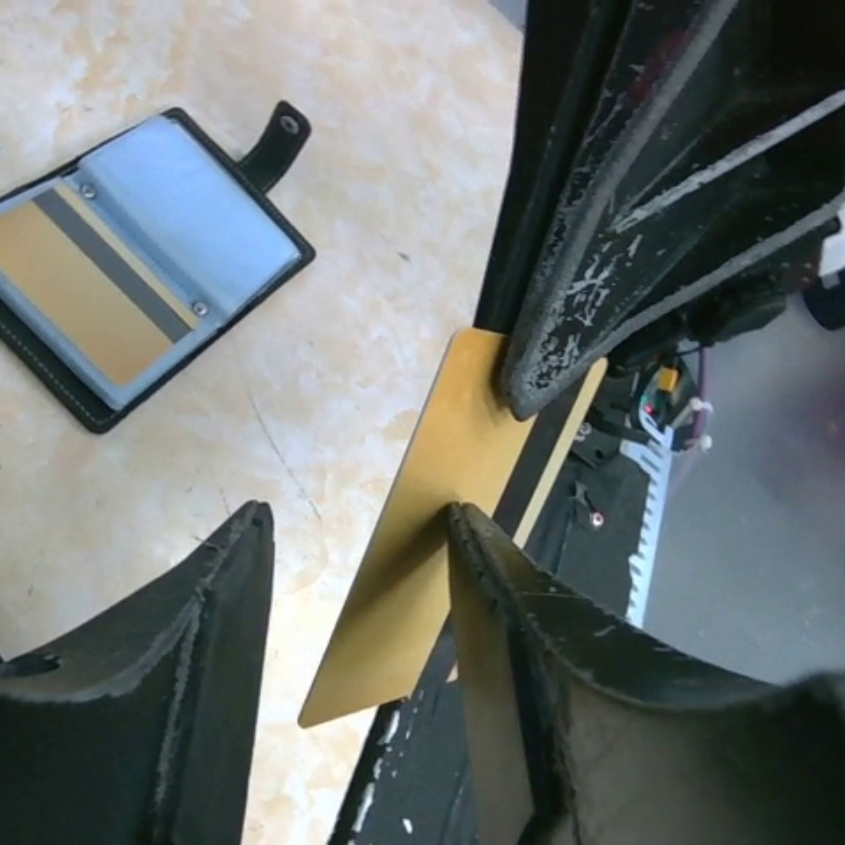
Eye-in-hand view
Tip to tip, the gold credit card at pixel x=46, y=242 measures about 0.084 metres.
The vector from the gold credit card at pixel x=46, y=242 to the black card holder at pixel x=259, y=168 has a length of 0.128 metres.
The estimated depth of the black card holder at pixel x=259, y=168 from the camera is 0.398 metres.
From the lens, the gold credit card at pixel x=46, y=242 is about 0.316 metres away.
